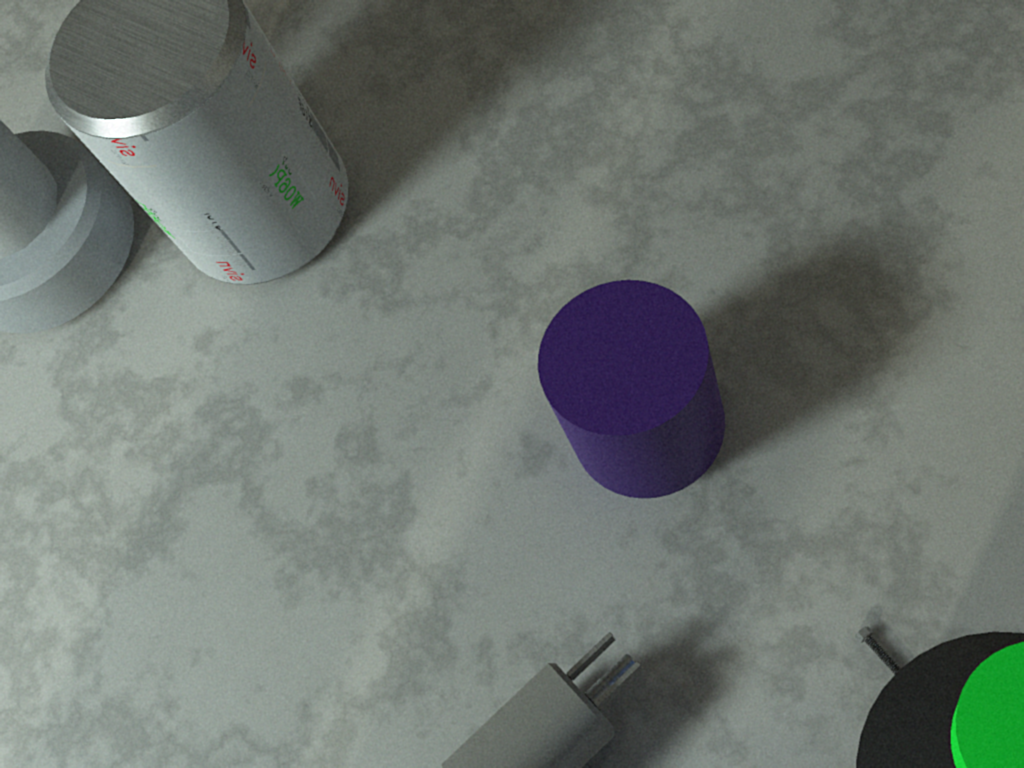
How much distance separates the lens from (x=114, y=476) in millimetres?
507

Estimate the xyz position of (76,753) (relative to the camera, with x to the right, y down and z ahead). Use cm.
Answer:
(-15.3, 13.0, 46.3)

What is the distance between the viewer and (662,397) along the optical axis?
1.326ft

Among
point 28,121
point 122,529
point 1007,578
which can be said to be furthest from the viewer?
point 28,121

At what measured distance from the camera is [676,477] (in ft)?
1.444

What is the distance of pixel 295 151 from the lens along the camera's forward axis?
484mm

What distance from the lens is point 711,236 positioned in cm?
48.9

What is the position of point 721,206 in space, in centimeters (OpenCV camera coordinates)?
(7.8, -6.6, 49.4)

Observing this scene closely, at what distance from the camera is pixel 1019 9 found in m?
0.499

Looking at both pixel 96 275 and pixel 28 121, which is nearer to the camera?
pixel 96 275

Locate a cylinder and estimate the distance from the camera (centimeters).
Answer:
[634, 387], 40.8 centimeters

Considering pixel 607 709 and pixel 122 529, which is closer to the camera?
pixel 607 709

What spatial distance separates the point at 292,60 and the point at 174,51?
13.9 cm

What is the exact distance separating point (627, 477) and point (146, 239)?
241 mm

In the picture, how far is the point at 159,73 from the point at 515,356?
0.519ft

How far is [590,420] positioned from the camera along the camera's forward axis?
40.7cm

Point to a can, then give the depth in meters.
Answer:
(201, 131), 0.441 meters

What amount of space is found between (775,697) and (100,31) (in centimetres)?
31.5

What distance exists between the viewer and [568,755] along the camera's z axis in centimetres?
39.4
